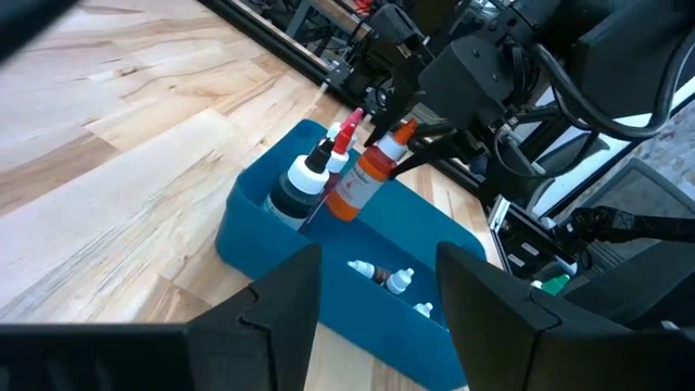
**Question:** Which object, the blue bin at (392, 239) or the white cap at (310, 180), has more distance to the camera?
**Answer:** Seen from the camera, of the blue bin at (392, 239) and the white cap at (310, 180) the further one is the blue bin.

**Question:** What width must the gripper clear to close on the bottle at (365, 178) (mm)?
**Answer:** To grasp the bottle at (365, 178), the gripper must open about 32 mm.

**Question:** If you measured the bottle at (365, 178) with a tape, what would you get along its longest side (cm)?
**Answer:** From one end to the other, the bottle at (365, 178) is roughly 12 cm.

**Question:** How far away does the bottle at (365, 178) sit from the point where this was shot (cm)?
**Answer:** From where the picture was taken, the bottle at (365, 178) is about 33 cm away.

